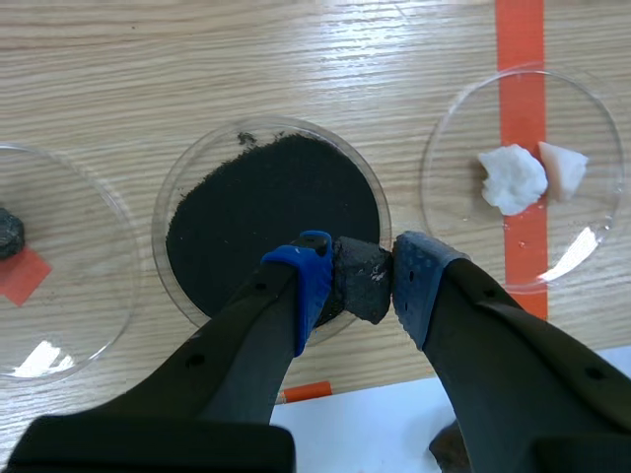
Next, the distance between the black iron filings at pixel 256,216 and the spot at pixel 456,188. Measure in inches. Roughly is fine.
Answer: 3
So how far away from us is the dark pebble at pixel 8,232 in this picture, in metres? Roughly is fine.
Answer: 0.14
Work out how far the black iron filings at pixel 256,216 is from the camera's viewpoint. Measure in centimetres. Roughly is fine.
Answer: 15
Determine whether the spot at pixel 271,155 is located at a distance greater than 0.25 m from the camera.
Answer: nope
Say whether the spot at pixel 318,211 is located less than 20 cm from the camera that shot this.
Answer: yep
